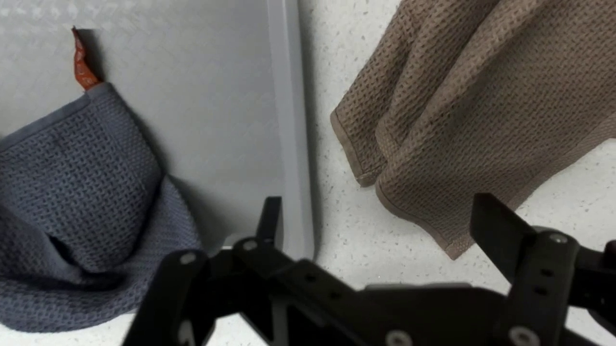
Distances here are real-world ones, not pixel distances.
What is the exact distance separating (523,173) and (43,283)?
0.366m

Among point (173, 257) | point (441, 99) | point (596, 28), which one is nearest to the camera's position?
point (173, 257)

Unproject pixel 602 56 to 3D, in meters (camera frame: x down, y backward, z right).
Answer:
(-0.079, -0.245, 0.203)

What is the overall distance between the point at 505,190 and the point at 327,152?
143 mm

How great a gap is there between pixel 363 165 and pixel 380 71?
0.231 feet

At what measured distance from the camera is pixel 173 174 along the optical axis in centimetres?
27.3

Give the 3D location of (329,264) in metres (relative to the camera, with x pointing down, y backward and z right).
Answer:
(0.085, -0.313, 0.017)

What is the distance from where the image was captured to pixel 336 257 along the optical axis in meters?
0.311

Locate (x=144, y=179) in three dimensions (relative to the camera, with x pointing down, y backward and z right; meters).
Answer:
(0.008, -0.253, -0.120)

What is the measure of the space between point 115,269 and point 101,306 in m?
0.040

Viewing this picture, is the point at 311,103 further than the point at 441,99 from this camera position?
Yes

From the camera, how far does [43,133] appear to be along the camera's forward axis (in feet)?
0.784

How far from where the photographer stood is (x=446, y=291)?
3.63 inches

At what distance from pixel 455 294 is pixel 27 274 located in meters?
0.302

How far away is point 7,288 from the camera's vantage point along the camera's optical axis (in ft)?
0.801

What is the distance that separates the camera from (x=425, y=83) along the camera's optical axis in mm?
225

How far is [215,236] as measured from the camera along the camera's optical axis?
0.968 ft

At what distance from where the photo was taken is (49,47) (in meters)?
0.237

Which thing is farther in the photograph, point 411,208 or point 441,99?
point 411,208

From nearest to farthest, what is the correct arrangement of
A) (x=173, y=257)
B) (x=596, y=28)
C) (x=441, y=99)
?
(x=173, y=257), (x=441, y=99), (x=596, y=28)

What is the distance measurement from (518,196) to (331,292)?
26.2 centimetres

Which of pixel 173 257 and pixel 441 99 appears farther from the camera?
pixel 441 99

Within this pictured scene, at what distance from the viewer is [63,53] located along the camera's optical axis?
9.38 inches
